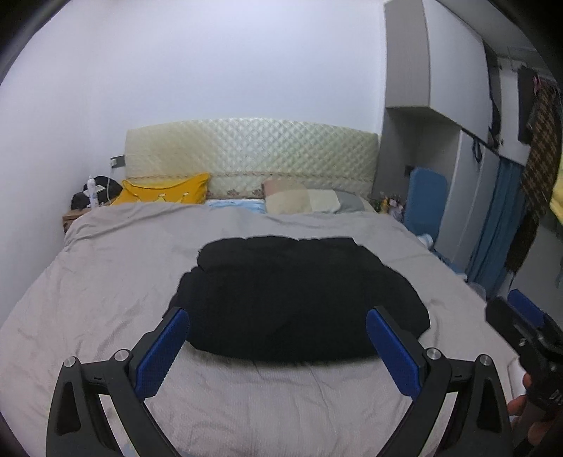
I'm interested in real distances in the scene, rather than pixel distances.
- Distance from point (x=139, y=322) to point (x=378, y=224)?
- 1.062 m
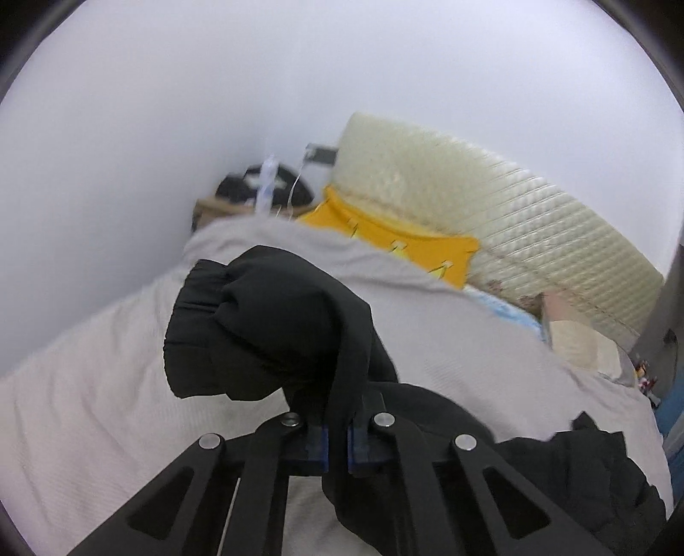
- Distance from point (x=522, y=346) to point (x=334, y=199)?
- 0.779 m
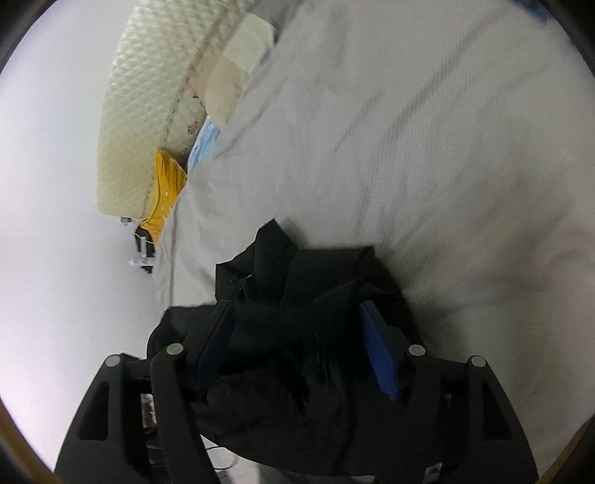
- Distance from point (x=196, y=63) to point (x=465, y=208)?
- 0.962 m
